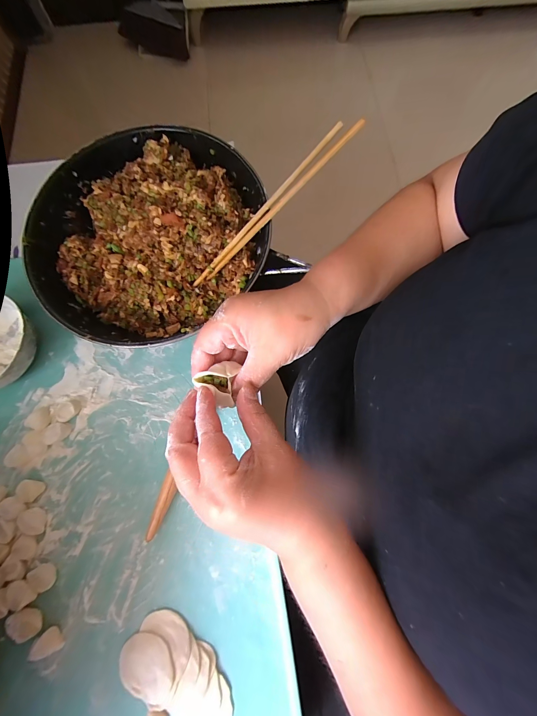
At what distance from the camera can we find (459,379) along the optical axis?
156mm

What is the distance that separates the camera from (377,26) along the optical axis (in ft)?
4.605

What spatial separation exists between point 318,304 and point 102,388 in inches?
13.52

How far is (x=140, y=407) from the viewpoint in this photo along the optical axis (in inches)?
15.11

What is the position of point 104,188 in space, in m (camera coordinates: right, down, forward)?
(-0.225, -0.233, 0.375)

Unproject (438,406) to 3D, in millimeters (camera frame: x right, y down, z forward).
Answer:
(100, 28, 161)

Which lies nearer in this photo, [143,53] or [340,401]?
[340,401]

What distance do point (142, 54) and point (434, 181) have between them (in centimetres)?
208.8

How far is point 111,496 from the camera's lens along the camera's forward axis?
356 millimetres

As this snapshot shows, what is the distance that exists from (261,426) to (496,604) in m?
0.139

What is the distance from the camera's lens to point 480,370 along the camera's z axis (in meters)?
0.149

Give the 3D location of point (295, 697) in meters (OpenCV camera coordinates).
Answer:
(0.030, 0.374, 0.301)

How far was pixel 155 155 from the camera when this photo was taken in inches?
14.84

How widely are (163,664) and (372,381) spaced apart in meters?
0.384

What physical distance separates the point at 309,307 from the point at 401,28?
2.152 m

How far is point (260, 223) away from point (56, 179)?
0.290 m

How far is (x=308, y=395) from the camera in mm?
350

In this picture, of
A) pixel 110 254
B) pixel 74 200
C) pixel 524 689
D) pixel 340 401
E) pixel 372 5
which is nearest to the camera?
pixel 524 689

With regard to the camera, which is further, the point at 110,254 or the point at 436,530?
the point at 110,254

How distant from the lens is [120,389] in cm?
39.1

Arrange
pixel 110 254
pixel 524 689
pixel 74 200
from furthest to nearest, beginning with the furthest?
pixel 74 200, pixel 110 254, pixel 524 689

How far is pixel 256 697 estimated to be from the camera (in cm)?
30.3

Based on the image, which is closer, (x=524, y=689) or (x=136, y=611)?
(x=524, y=689)
